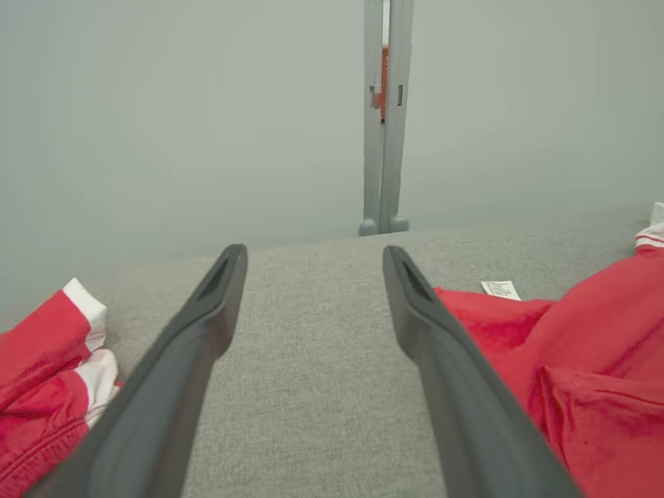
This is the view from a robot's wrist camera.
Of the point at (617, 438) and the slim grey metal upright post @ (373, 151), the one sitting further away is the slim grey metal upright post @ (373, 151).
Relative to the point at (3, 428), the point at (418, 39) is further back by 386 millimetres.
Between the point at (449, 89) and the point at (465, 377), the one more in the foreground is the point at (465, 377).
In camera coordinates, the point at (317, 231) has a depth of 724 millimetres.
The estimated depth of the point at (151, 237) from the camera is 664 millimetres.
